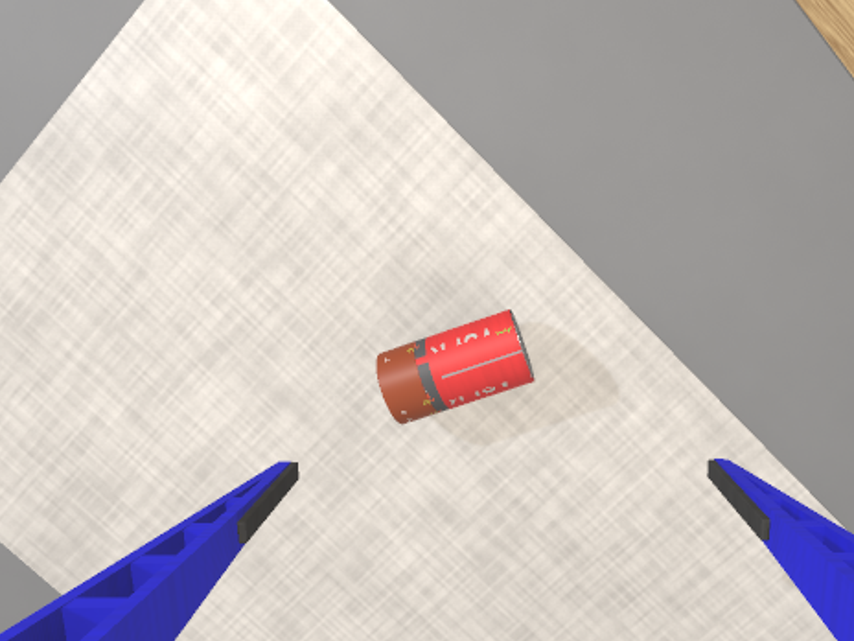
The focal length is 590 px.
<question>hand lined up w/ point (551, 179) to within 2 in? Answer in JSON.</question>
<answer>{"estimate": false}</answer>
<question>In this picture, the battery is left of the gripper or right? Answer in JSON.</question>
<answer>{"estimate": "left"}</answer>
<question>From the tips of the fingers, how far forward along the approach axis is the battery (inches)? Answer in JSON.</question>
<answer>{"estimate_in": 3.8}</answer>
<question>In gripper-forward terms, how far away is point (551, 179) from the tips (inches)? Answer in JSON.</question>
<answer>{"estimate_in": 5.1}</answer>
